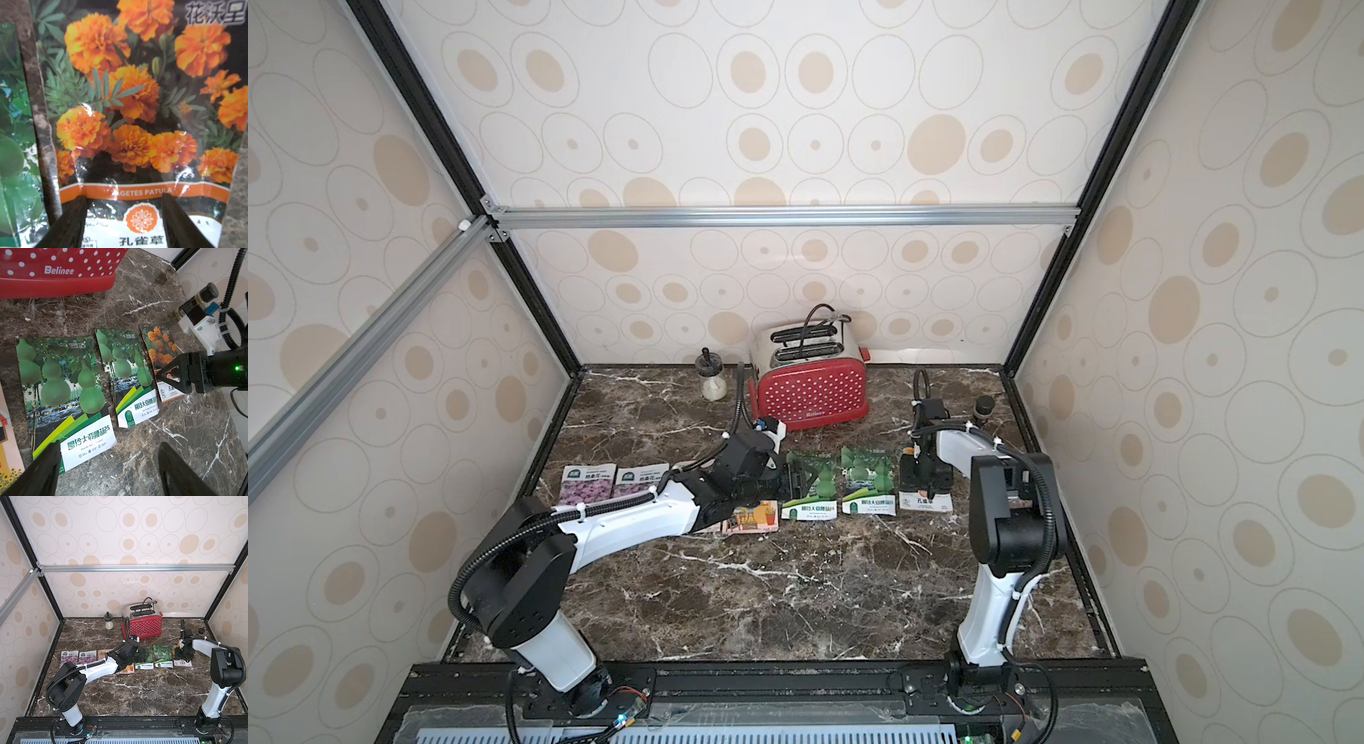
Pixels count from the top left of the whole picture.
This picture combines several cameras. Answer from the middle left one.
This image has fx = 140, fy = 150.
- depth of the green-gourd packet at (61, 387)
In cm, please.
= 19.4
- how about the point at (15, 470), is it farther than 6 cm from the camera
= Yes
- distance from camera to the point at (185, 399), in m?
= 0.372
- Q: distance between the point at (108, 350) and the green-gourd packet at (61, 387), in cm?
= 10.8
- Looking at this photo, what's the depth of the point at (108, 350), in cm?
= 26.0
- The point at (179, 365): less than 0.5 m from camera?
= Yes
